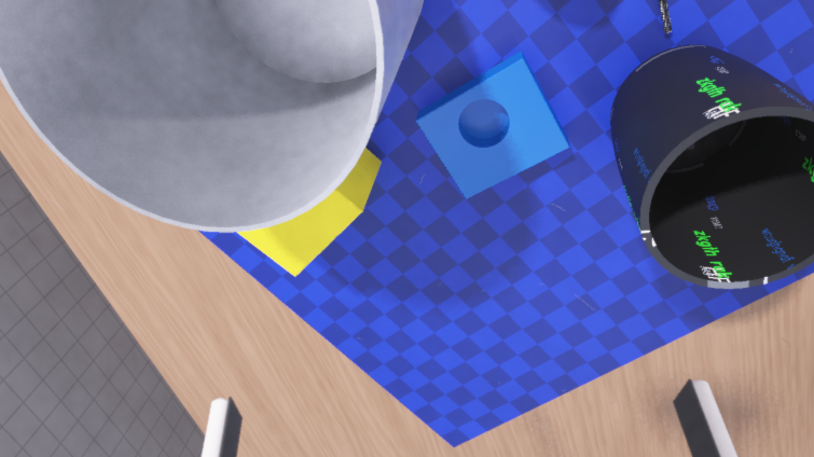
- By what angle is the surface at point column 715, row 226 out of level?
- 89 deg
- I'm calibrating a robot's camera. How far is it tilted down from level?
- 59 deg
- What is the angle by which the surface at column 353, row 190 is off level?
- 90 deg
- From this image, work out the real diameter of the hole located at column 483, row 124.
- 2.8 cm
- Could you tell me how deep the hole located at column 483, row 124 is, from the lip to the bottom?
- 1.3 cm
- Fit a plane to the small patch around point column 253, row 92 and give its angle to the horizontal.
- 89 deg
